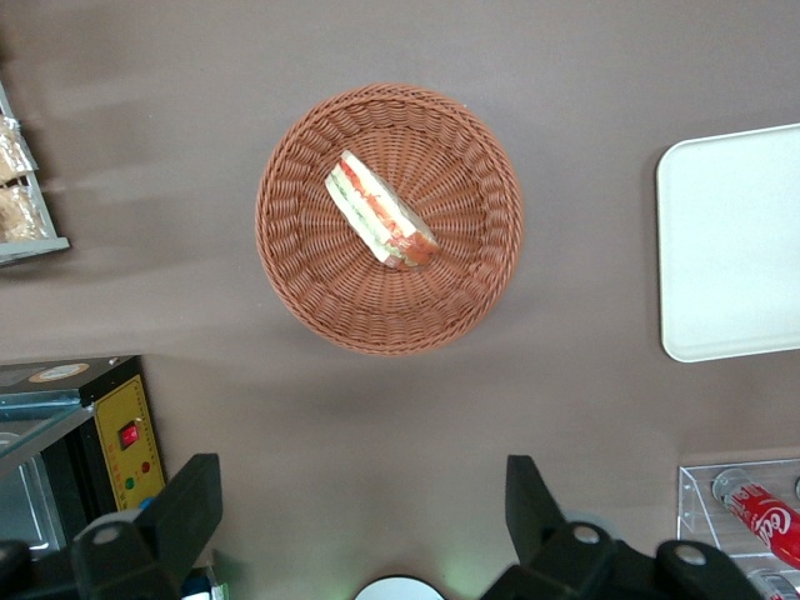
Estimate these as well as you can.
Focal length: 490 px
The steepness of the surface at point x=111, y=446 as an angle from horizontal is 89 degrees.
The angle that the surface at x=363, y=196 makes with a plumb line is 47 degrees.
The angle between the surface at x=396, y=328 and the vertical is 35 degrees.
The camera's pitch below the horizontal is 77 degrees.
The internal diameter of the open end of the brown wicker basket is 274 millimetres.
